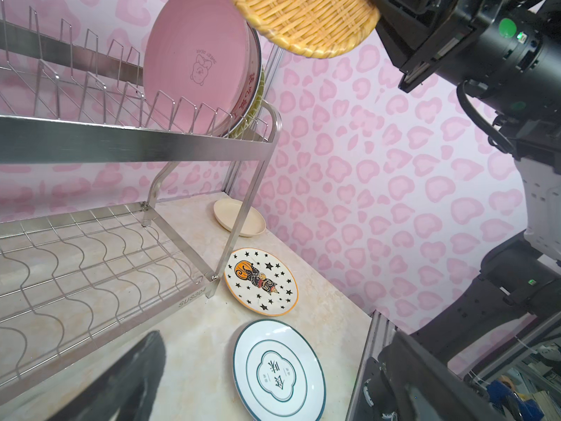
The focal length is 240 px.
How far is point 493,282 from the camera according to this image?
0.394 meters

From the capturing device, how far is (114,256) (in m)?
0.507

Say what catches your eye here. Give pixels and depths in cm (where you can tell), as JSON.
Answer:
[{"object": "ring emblem", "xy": [277, 372]}, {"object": "cream plate", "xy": [253, 222], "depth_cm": 86.9}, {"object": "star-patterned plate", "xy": [261, 281], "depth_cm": 64.6}]

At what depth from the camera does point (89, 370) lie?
344mm

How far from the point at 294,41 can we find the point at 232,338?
49.5 centimetres

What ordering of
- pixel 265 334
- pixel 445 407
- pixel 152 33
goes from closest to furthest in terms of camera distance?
pixel 445 407 → pixel 152 33 → pixel 265 334

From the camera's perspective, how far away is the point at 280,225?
0.956 metres

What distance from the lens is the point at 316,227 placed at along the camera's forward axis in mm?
884

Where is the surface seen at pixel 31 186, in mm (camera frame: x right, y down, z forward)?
(-521, -48, 476)

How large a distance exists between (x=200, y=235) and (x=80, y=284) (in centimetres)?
30.8

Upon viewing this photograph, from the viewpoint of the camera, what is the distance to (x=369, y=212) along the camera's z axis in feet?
2.580

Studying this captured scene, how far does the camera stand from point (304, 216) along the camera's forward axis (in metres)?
0.901

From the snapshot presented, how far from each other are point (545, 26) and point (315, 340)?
60.2 cm

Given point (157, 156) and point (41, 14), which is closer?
point (157, 156)

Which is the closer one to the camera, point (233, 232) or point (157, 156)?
point (157, 156)

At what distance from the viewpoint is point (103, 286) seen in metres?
0.446

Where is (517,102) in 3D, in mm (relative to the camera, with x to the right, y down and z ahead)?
(213, -91, 218)

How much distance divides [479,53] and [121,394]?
0.306 metres
